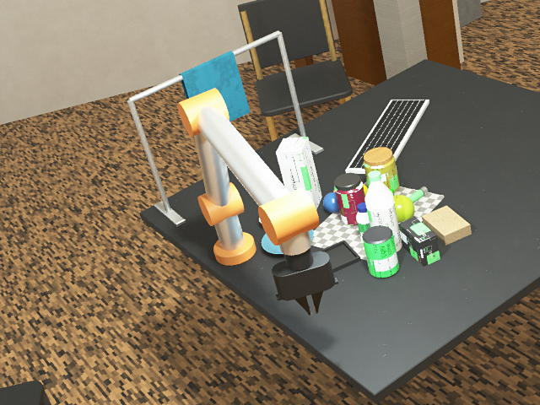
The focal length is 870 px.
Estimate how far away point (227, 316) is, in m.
3.55
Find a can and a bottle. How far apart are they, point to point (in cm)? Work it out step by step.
Can: pixel (380, 251), depth ≈ 205.2 cm
Bottle: pixel (382, 207), depth ≈ 209.8 cm
Difference across the image ≈ 10.6 cm
Depth difference = 209.8 - 205.2 = 4.6 cm
Distance = √(difference across the image² + depth difference²) = √(10.6² + 4.6²) = 11.6 cm
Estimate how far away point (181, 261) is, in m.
3.97
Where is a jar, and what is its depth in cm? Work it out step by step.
Position in the image: (348, 197)
Opposite edges: (345, 173), (356, 224)
Apparent size = √((356 - 345)² + (224 - 173)²) = 52 px
Physical size ≈ 13.9 cm
Distance from the camera = focal length · physical size / apparent size = 870 · 13.9 / 52 = 232.6 cm
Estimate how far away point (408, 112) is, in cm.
274.4
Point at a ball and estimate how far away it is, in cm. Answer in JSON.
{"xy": [331, 202], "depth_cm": 235.4}
